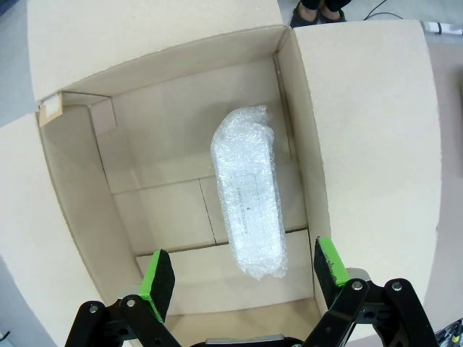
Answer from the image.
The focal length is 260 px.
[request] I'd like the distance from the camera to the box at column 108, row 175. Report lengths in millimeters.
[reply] 327
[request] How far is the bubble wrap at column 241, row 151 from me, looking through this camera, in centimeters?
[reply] 22.5
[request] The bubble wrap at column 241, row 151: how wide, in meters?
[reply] 0.055
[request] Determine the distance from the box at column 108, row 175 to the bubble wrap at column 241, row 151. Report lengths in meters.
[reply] 0.203
